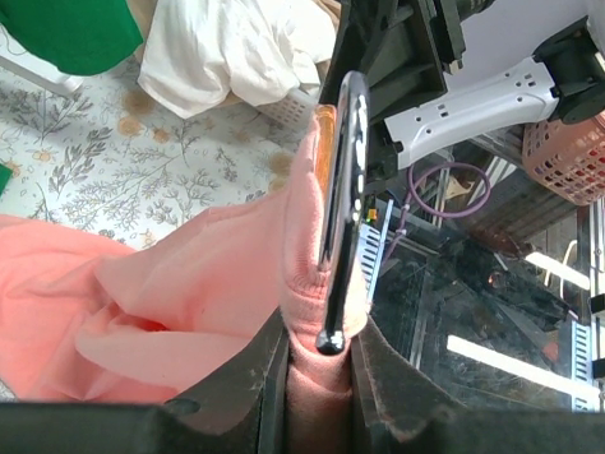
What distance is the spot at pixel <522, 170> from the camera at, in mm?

876 mm

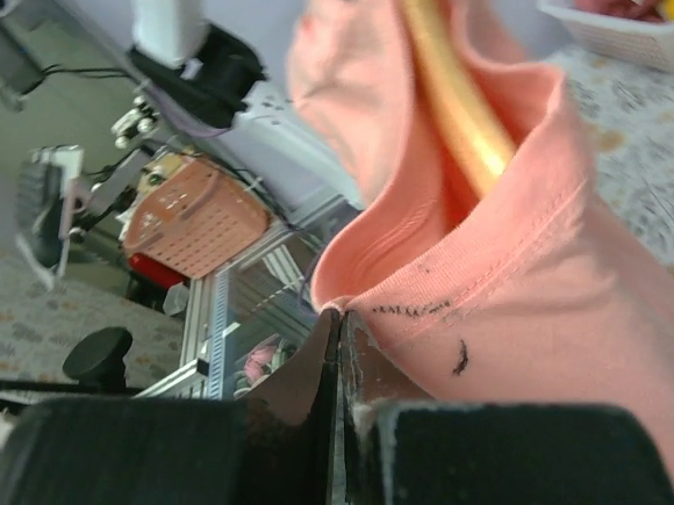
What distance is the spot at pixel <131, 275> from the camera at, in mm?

2753 mm

